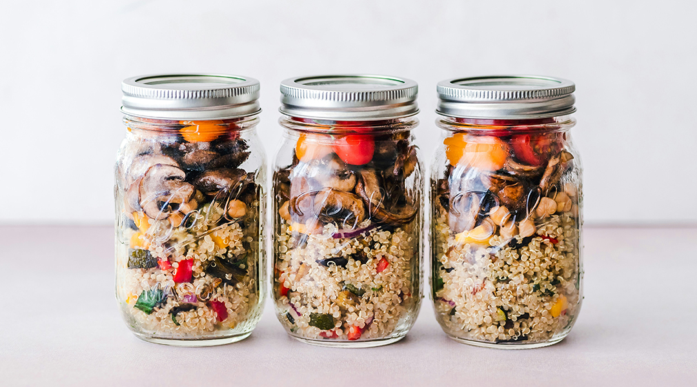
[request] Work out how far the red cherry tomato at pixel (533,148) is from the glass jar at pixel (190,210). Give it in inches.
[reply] 7.2in
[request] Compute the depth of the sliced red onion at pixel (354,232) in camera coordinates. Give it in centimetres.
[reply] 65.6cm
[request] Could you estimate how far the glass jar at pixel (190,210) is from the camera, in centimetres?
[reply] 65.8cm
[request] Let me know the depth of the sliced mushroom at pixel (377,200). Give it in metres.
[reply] 0.655m
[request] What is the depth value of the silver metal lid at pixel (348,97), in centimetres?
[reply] 64.4cm
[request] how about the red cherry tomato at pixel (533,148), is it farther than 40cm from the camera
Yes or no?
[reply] yes
